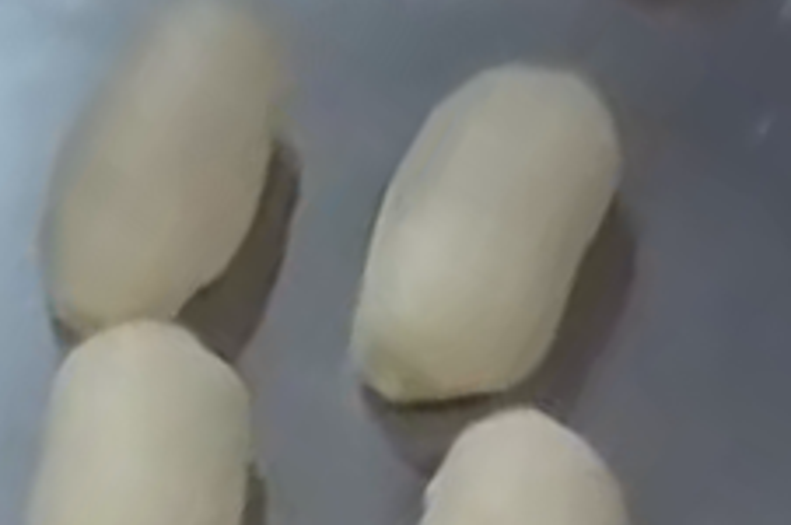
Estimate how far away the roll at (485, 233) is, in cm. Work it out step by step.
Edges: (555, 66), (410, 404)
Real size ≈ 12.7 cm
Apparent size = √((555 − 410)² + (404 − 66)²) = 368 px
Focal length ≈ 2140 px
Depth = focal length × real size / apparent size = 2140 × 12.7 / 368 = 73.9 cm
